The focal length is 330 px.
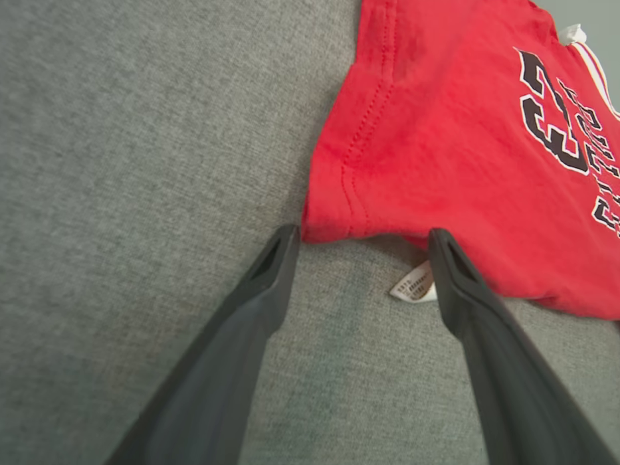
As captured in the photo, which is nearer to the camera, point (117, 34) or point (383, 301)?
point (117, 34)

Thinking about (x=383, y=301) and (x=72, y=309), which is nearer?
(x=72, y=309)

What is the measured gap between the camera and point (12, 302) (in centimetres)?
8.2

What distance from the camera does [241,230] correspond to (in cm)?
10.4

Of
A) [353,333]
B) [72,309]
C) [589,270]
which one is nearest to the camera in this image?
[72,309]

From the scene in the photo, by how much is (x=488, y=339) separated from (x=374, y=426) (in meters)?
0.073

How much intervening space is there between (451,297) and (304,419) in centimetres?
6.4

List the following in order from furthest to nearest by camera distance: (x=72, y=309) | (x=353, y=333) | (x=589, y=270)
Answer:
(x=589, y=270)
(x=353, y=333)
(x=72, y=309)

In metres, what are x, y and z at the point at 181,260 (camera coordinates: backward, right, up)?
(-0.096, -0.035, -0.008)

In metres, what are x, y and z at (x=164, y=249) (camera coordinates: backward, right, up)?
(-0.095, -0.039, -0.005)

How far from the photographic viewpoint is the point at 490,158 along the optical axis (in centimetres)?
16.0

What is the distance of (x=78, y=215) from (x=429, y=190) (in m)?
0.118

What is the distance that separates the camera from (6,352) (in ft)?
0.265

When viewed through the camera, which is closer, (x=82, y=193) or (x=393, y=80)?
(x=82, y=193)

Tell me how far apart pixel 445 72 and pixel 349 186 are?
0.098 meters

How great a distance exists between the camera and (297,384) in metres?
0.106

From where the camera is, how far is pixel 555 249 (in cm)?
16.9

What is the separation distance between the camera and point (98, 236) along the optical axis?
0.293 feet

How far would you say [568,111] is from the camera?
0.782ft

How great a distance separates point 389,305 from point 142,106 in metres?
0.104

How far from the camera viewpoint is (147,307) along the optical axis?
9.2 cm

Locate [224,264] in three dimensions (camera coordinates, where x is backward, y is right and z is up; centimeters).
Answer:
(-10.1, -2.5, -0.9)

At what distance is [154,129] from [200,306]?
52mm
